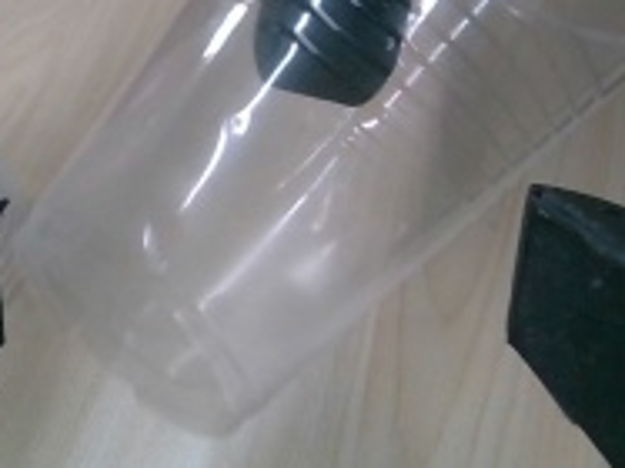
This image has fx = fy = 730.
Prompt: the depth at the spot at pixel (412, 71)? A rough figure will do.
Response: 13 cm

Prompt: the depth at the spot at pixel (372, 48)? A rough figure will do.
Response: 13 cm

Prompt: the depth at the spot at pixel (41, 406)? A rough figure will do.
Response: 18 cm

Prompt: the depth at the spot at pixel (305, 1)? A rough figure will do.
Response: 13 cm

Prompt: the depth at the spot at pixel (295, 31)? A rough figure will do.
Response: 13 cm

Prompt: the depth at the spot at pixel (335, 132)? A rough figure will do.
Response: 13 cm

